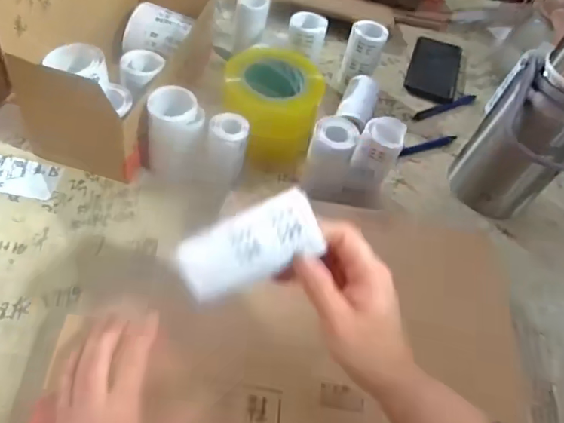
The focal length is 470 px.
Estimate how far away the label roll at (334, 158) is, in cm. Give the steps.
Endpoints: (341, 117), (315, 199)
True size ≈ 9.8 cm
Size in the image = √((341 - 315)² + (199 - 117)²) = 86 px
Distance from the camera = focal length × true size / size in the image = 470 × 9.8 / 86 = 53.6 cm
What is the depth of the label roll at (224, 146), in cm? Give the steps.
Endpoints: (232, 112), (219, 185)
True size ≈ 8.5 cm
Size in the image = √((232 - 219)² + (185 - 112)²) = 74 px
Distance from the camera = focal length × true size / size in the image = 470 × 8.5 / 74 = 54.0 cm
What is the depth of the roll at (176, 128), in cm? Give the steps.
Endpoints: (173, 85), (176, 182)
True size ≈ 11.2 cm
Size in the image = √((176 - 173)² + (182 - 85)²) = 97 px
Distance from the camera = focal length × true size / size in the image = 470 × 11.2 / 97 = 54.3 cm
